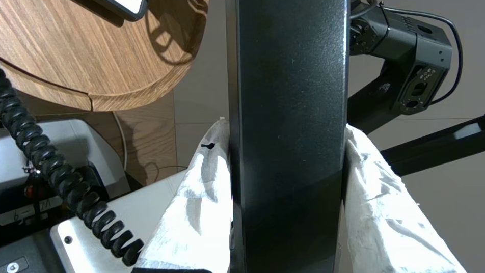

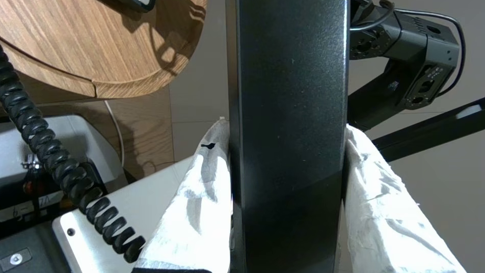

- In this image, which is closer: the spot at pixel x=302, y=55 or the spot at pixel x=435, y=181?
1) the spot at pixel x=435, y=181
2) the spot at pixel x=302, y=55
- 2) the spot at pixel x=302, y=55
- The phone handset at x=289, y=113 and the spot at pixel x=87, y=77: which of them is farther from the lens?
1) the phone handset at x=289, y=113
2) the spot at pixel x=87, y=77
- 2) the spot at pixel x=87, y=77
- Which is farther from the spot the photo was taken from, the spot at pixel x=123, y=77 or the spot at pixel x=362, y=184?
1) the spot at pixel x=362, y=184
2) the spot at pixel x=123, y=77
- 2) the spot at pixel x=123, y=77
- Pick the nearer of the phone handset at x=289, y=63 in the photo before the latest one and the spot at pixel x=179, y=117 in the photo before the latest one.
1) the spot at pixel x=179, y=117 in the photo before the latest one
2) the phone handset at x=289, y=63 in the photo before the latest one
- 2) the phone handset at x=289, y=63 in the photo before the latest one
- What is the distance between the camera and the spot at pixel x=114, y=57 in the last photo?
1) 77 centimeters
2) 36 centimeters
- 2) 36 centimeters
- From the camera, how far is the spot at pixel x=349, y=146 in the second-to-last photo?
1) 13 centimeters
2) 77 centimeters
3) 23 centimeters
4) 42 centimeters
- 1) 13 centimeters
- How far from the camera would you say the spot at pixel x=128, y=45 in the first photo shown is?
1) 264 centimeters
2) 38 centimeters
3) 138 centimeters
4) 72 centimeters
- 2) 38 centimeters
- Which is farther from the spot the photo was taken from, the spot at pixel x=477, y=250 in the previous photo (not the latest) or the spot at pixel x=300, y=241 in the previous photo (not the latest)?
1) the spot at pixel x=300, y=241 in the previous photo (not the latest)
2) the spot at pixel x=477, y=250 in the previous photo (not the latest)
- 2) the spot at pixel x=477, y=250 in the previous photo (not the latest)
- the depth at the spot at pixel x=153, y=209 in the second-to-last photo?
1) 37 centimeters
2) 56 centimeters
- 1) 37 centimeters
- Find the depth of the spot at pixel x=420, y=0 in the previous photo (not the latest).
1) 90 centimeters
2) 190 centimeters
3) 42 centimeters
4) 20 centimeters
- 1) 90 centimeters
